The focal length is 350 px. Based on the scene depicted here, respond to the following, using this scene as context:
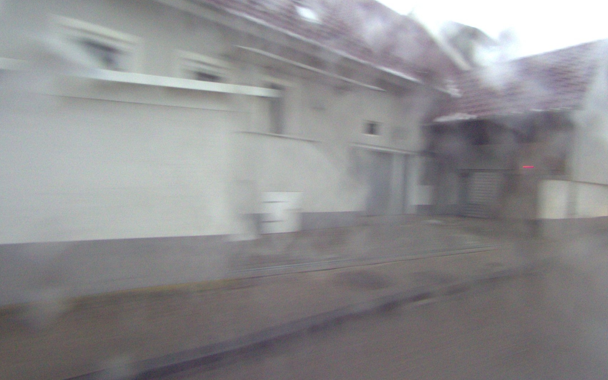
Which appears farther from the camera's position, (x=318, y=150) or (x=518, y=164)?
(x=518, y=164)

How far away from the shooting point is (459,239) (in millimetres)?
8050

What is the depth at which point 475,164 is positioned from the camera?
14031 millimetres

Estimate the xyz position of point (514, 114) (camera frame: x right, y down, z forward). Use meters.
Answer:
(6.44, -2.22, 10.70)

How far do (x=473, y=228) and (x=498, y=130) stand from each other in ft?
22.6

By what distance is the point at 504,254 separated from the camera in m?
7.25

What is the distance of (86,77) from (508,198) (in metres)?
15.5

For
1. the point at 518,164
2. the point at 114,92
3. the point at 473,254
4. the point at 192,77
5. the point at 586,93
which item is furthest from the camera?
the point at 518,164

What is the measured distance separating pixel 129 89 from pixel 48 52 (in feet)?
2.54

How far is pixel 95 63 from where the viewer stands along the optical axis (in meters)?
3.69

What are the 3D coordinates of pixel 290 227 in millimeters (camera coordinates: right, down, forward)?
(-306, 843, 8135)

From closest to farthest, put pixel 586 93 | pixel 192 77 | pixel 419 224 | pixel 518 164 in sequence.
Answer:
pixel 192 77 → pixel 419 224 → pixel 586 93 → pixel 518 164

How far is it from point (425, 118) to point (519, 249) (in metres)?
6.65

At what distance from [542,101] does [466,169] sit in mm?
6164

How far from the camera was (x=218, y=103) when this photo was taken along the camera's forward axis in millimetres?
4502

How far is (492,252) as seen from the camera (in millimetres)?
7168

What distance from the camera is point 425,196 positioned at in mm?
13970

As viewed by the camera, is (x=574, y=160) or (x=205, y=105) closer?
(x=205, y=105)

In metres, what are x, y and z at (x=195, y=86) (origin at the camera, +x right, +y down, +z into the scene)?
(-1.34, -1.22, 4.32)

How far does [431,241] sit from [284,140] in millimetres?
3924

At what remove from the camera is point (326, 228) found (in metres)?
8.39

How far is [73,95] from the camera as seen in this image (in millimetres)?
3705

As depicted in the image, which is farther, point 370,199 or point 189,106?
point 370,199
